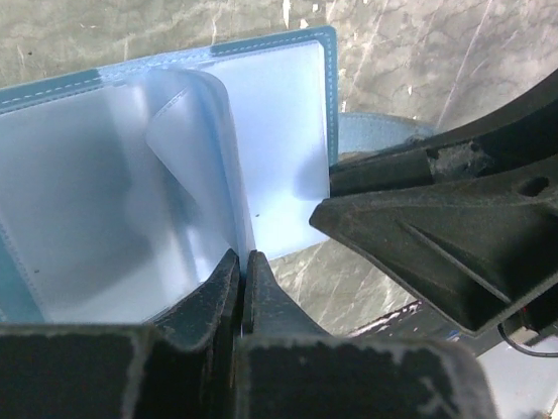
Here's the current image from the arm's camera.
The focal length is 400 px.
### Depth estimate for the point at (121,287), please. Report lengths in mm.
162 mm

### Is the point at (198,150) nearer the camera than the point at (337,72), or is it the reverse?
the point at (198,150)

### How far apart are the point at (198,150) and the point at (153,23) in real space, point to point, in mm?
46 mm

